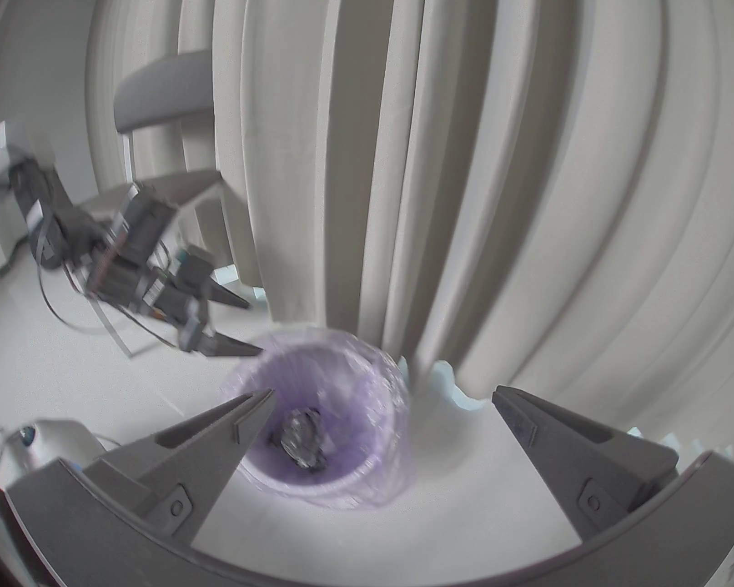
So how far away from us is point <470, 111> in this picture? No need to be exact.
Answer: 25 cm.
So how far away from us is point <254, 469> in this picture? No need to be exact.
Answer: 23 cm.
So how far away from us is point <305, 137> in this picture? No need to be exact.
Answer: 40 cm.
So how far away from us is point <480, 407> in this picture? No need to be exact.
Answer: 55 cm.
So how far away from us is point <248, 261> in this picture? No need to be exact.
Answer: 74 cm.
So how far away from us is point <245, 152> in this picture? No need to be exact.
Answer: 40 cm.
